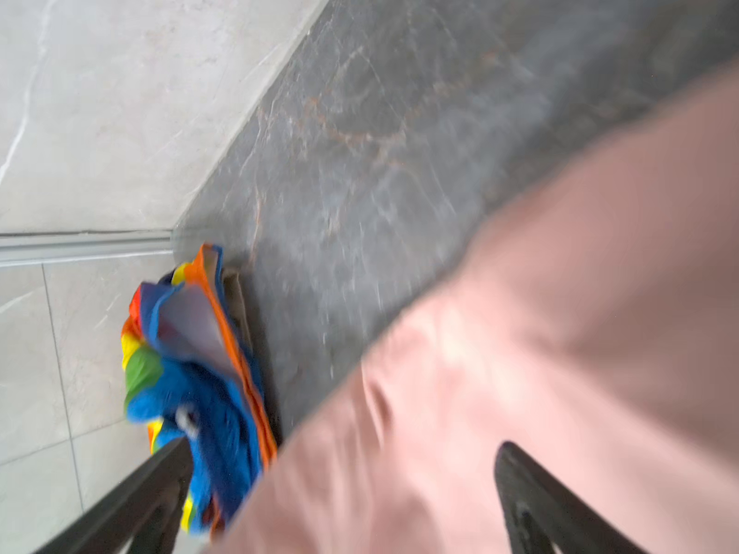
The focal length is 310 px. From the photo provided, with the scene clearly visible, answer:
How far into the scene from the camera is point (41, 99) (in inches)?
8.41

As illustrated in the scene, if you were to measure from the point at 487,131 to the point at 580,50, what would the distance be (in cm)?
3.6

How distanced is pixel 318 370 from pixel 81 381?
1.587 feet

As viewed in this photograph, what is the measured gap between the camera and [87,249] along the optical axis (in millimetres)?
487

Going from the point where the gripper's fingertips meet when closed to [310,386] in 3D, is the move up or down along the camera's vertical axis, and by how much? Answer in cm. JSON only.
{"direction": "down", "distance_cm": 3.7}

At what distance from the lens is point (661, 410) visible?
0.11m

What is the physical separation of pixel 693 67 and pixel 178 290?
34.6cm

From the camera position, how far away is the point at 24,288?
0.44m

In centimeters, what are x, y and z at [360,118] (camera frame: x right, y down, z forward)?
(-0.6, -8.8, 18.5)

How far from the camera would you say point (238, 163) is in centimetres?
30.2

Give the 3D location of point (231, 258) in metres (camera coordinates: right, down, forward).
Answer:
(-0.160, -0.020, 0.345)

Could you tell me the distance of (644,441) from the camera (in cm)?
11.7

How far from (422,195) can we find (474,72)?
0.05 metres

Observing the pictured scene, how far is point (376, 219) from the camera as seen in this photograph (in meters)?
0.19

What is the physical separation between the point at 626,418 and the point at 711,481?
0.077ft

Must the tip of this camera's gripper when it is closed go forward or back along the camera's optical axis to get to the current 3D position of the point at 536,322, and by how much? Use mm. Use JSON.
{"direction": "forward", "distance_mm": 42}

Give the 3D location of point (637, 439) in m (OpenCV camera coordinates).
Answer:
(0.094, 0.054, 0.118)

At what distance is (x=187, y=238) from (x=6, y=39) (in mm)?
301

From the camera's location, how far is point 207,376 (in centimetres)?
30.7

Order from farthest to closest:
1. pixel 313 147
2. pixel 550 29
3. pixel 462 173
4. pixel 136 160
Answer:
1. pixel 136 160
2. pixel 313 147
3. pixel 462 173
4. pixel 550 29

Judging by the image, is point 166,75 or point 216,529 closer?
point 166,75

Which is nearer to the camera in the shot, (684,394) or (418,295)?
(684,394)

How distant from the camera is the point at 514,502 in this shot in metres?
0.09

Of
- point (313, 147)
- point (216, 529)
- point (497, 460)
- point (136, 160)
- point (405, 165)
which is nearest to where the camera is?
point (497, 460)

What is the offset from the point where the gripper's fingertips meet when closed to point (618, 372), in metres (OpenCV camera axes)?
(0.097, -0.018, 0.025)

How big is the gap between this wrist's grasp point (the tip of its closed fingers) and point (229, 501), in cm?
28.2
